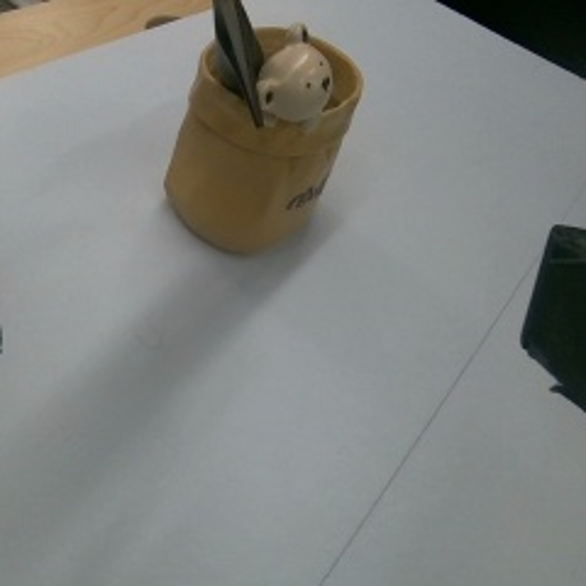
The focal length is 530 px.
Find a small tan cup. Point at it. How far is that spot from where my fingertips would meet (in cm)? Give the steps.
Where the fingertips would meet: pixel (250, 270), depth ~ 10.8 cm
Small tan cup: pixel (247, 177), depth ~ 22.7 cm
Ahead = object depth - fingertip depth = 22.7 - 10.8 = 11.9 cm
Right of the fingertips ~ 0.4 cm
Down from the fingertips ~ -4.5 cm
Distance = sqrt(ahead**2 + right**2 + down**2) = sqrt(11.9**2 + 0.4**2 + (-4.5)**2) = 12.7 cm
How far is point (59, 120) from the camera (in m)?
0.299
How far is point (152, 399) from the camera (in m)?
0.209
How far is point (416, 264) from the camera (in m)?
0.284
